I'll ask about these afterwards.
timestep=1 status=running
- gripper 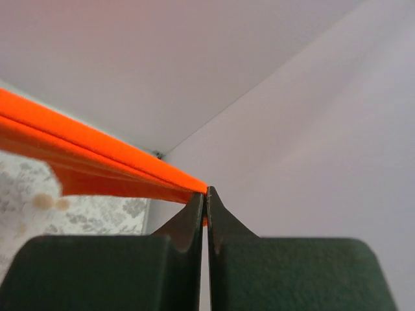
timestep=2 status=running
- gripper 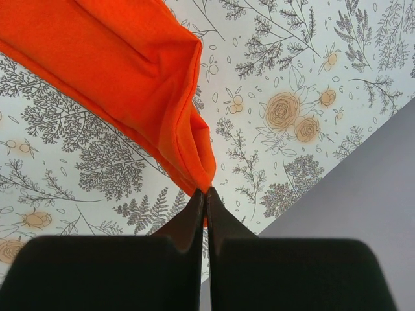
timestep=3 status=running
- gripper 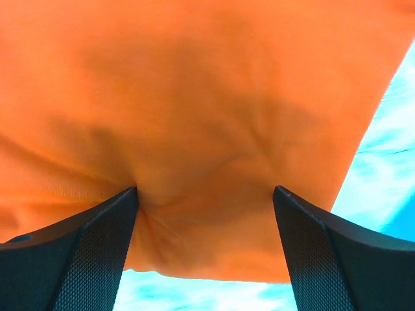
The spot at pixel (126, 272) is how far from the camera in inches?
Approximately 7.2 in
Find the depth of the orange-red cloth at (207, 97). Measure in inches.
Approximately 5.2 in
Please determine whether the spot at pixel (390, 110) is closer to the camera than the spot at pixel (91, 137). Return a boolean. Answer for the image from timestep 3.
False
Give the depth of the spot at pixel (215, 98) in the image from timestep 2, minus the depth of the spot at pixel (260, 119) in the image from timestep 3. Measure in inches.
3.6 in
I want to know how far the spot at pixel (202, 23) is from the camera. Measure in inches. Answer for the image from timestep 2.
Approximately 7.9 in
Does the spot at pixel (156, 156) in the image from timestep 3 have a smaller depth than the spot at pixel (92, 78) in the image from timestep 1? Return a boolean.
True
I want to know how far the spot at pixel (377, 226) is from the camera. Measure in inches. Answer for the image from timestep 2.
Approximately 13.2 in
